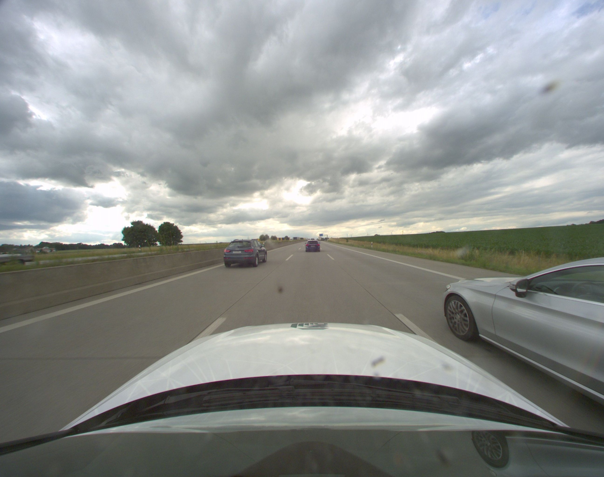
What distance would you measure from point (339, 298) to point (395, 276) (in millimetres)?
4293

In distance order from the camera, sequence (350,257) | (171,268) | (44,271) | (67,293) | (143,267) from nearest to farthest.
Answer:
(44,271)
(67,293)
(143,267)
(171,268)
(350,257)

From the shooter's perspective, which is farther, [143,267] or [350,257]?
[350,257]

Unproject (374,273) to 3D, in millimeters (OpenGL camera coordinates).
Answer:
(2919, -1545, -9704)

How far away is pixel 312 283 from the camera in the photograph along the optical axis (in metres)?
7.75

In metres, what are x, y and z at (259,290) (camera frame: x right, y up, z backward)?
(-1.40, -1.58, -6.79)

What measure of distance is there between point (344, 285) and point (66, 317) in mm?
6624

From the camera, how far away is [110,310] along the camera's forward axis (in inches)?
195

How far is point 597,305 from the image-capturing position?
194cm

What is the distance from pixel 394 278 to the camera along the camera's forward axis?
8.54 m

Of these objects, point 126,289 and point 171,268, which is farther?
point 171,268

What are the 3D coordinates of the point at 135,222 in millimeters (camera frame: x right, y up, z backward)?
(-37925, 3125, -50036)

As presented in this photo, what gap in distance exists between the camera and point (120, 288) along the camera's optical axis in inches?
285

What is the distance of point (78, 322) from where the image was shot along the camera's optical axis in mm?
4266

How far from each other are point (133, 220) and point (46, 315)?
56825 millimetres

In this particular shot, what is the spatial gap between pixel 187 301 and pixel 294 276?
14.6ft

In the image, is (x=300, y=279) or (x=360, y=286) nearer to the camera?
(x=360, y=286)

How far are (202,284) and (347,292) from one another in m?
4.93

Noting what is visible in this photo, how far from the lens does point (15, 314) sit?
470cm

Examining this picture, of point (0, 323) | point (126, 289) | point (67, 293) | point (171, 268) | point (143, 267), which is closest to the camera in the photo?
point (0, 323)

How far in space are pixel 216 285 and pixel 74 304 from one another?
11.0 ft

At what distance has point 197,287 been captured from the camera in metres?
7.25

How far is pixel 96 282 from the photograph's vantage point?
6.52 metres
